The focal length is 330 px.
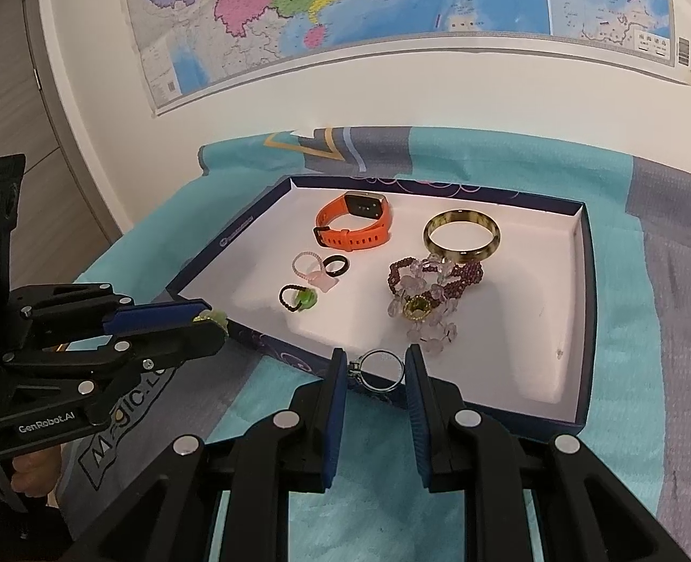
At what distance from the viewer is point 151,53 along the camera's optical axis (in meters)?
0.488

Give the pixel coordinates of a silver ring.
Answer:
(380,370)

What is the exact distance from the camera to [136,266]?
362 mm

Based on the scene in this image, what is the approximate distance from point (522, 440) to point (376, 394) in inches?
4.13

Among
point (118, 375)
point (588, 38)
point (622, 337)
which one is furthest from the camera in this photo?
point (588, 38)

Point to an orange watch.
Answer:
(356, 228)

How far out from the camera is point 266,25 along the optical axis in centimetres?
34.7

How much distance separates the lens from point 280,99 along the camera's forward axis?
0.427 meters

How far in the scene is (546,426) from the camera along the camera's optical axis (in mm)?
112

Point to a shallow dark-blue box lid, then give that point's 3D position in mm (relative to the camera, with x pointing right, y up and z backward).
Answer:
(590,292), at (143, -7, -154)

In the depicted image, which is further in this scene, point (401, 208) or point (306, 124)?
point (306, 124)

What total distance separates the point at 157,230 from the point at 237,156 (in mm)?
192

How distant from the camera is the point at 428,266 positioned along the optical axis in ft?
0.739

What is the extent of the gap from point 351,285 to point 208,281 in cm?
13.3

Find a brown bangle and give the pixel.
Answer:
(462, 236)

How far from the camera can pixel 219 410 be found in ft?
0.626

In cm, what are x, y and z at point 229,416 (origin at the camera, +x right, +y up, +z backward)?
(-7.4, -8.5, -18.6)

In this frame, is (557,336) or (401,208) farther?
(401,208)

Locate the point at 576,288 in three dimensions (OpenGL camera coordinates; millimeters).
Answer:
(157, -6, -185)

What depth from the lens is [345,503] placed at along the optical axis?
0.442 ft

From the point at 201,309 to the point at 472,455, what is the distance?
14.4cm
